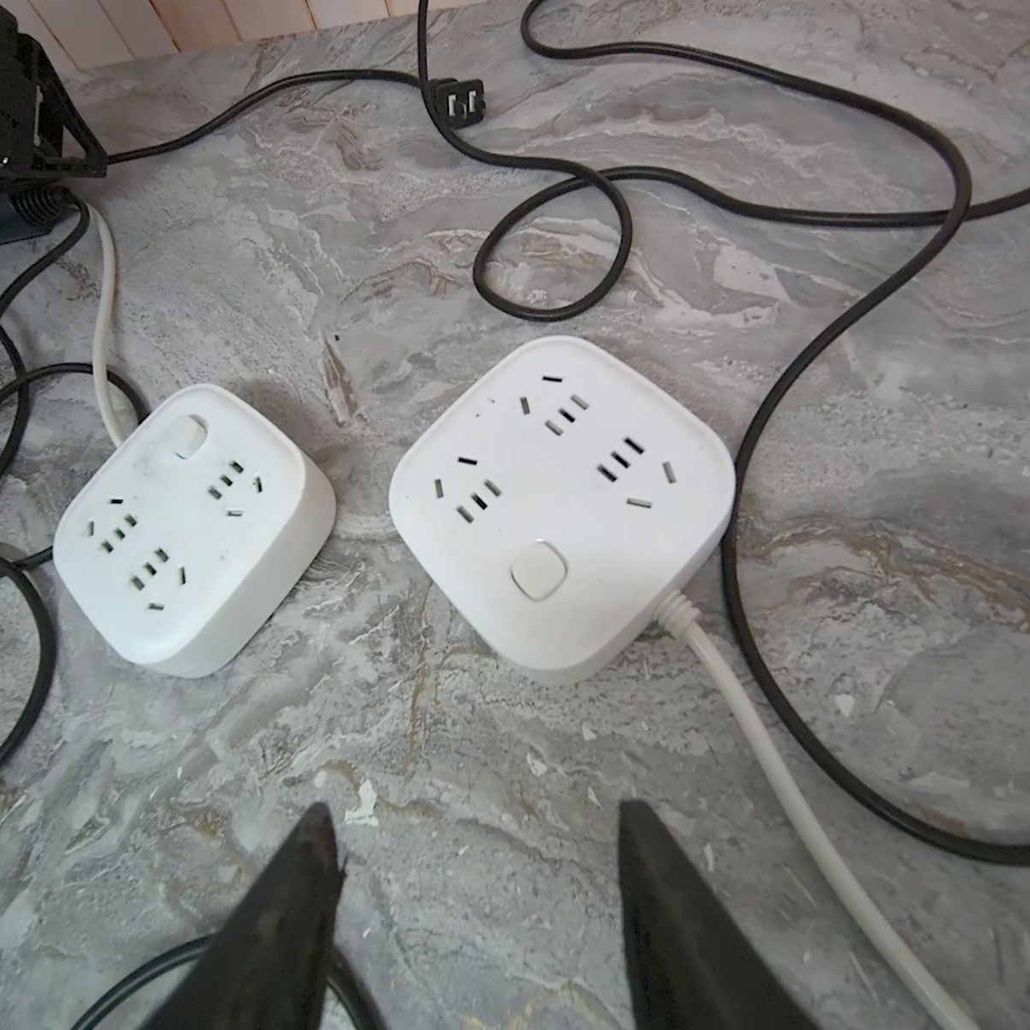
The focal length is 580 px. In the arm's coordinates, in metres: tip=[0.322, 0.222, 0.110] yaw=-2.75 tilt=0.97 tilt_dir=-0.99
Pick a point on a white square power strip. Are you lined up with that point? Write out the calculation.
White square power strip: at (196, 527)
Spot straight below the gripper: (566, 834)
Offset right in the picture ~ -0.133 m
Offset up in the picture ~ 0.098 m
Picture right, in the arm's axes = (cos(yaw), sin(yaw)) = (cos(-2.75), sin(-2.75)) = (-0.924, -0.382)
Picture up, in the arm's axes = (-sin(yaw), cos(yaw)) = (0.382, -0.924)
Move = offset right * picture right + offset up * picture up = -0.133 * (-0.924, -0.382) + 0.098 * (0.382, -0.924) = (0.160, -0.040) m
New position = tip + move = (0.322, 0.222) + (0.160, -0.040) = (0.482, 0.182) m
Distance to move = sqrt(0.160**2 + (-0.040)**2) = 0.165 m
Lined up (within 0.02 m)? 0.165 >= 0.02, so no
